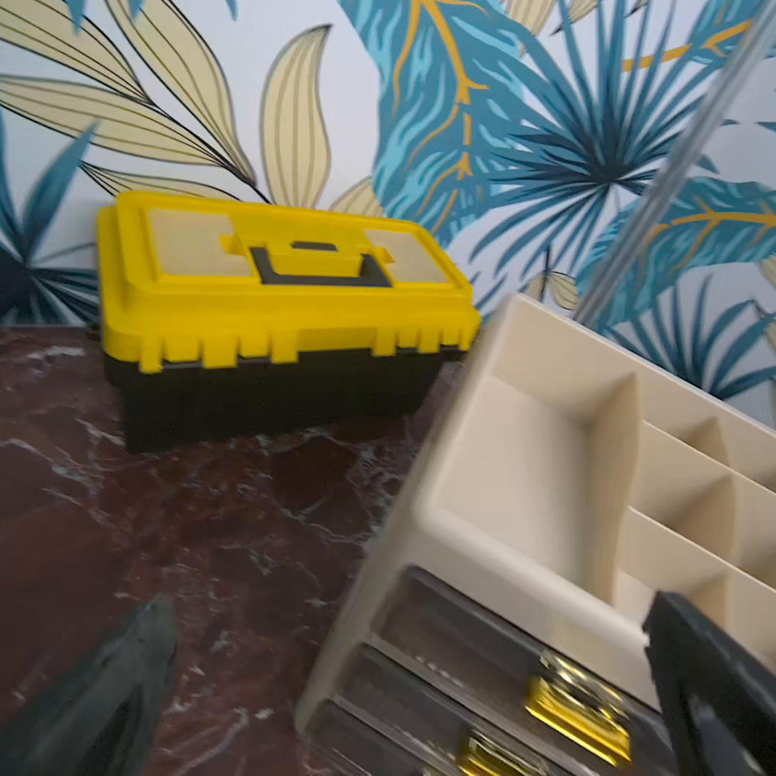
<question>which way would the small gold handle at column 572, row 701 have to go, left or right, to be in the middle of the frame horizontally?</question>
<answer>left</answer>
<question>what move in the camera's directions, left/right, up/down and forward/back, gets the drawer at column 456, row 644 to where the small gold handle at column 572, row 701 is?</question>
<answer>right: 4.9 centimetres, down: 1.8 centimetres, back: 1.0 centimetres</answer>
